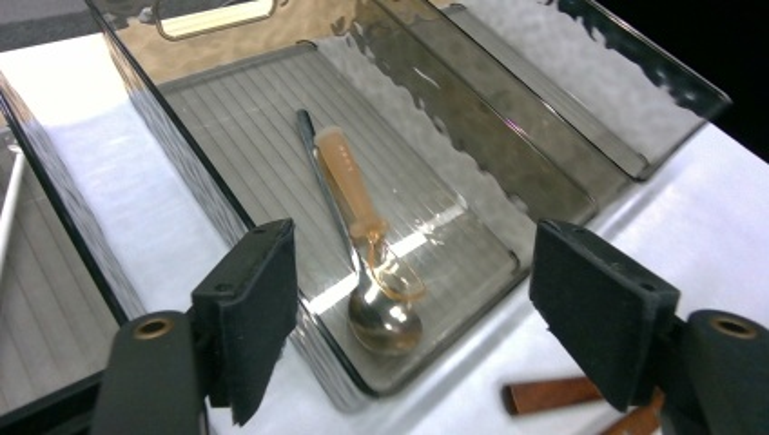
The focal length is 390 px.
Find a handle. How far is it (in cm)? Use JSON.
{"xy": [367, 225], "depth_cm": 24.1}
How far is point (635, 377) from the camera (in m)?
0.069
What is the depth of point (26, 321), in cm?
18.4
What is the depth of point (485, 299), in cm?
24.3
